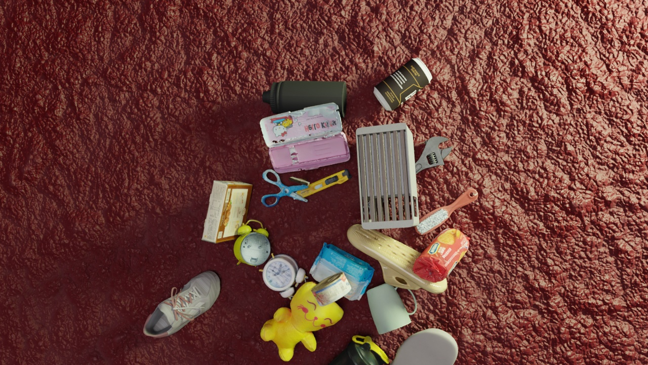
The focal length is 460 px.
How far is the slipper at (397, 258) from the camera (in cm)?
110.3
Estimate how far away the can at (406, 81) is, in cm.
110.9
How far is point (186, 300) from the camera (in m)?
1.147
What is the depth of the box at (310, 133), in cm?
113.3
